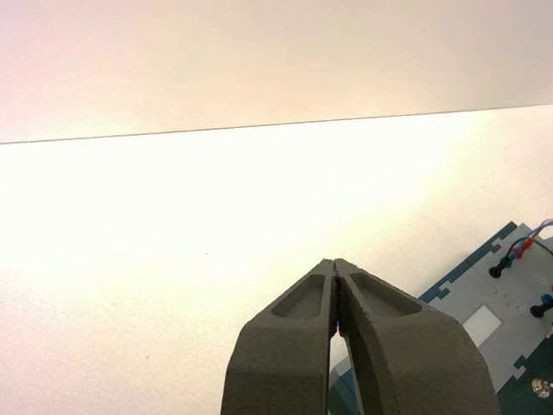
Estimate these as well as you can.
Input: Estimate how far from the lens the spot at pixel column 7, row 95 is. Answer in centimeters. Reply in plain English.
Output: 54.4 cm from the camera.
Input: Looking at this photo, what's the depth of the spot at pixel column 500, row 22 in centimeters? Reply in plain English.
Output: It's 57.0 cm away.
Input: How far off is the spot at pixel column 228, row 182 from whoever took this picture in centimeters? Reply in plain English.
Output: Depth: 58.0 cm.
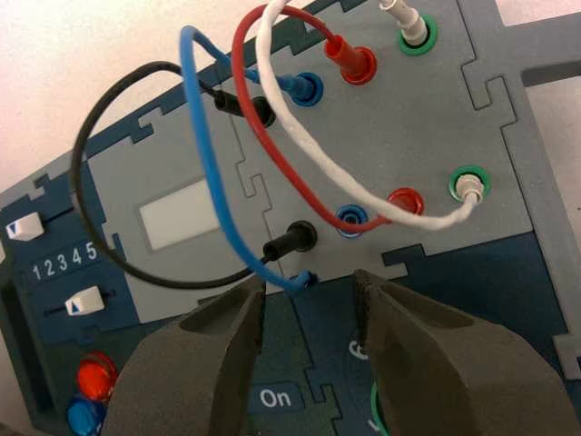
Input: Estimate how far from the lens the spot at pixel column 130, row 341 is. Answer in centimeters. Reply in plain English.
Output: 22.4 cm from the camera.
Input: Looking at this photo, what's the depth of the spot at pixel column 352, row 337 in centimeters? Reply in plain English.
Output: It's 16.6 cm away.
Input: How far off is the spot at pixel column 556, row 268 from whoever took this picture in centimeters? Reply in plain English.
Output: Depth: 13.1 cm.
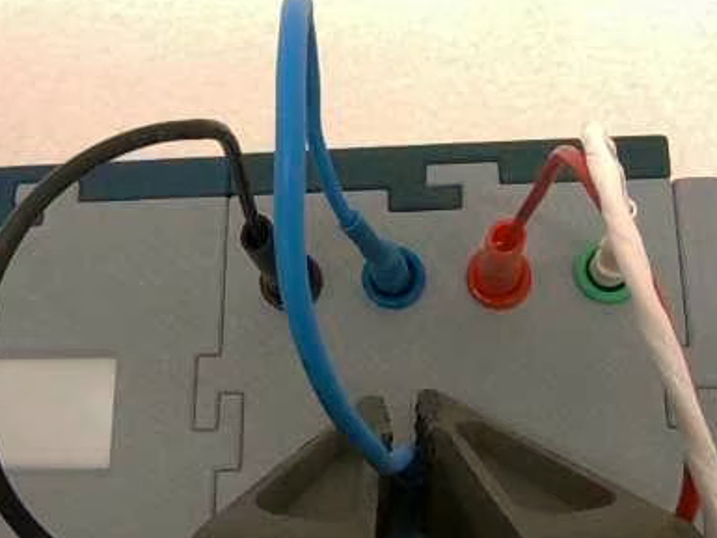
Input: Estimate how far from the lens the spot at pixel column 654, row 445 is. Answer in centimeters. Reply in plain English.
Output: 15.9 cm from the camera.
Input: Looking at this photo, what's the depth of the spot at pixel column 606, row 391 in centimeters? Reply in plain English.
Output: It's 16.3 cm away.
Input: How far off is the spot at pixel column 259, row 175 from whoever took this picture in centimeters? Reply in plain English.
Output: Depth: 18.4 cm.
